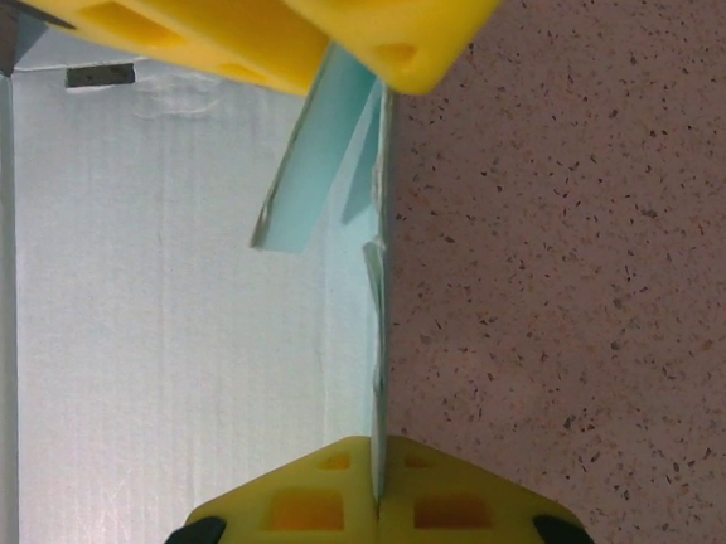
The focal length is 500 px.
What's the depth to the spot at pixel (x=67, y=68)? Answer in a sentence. Looking through the camera, the spot at pixel (x=67, y=68) is about 5.8 in away.
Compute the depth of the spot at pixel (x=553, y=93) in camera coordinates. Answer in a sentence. Looking through the camera, the spot at pixel (x=553, y=93) is about 8.3 in away.
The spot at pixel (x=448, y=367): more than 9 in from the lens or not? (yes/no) no
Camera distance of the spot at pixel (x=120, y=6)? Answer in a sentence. The range from the camera to the spot at pixel (x=120, y=6) is 2.4 in.
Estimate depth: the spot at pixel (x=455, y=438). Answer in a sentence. The spot at pixel (x=455, y=438) lies at roughly 6.7 in from the camera.
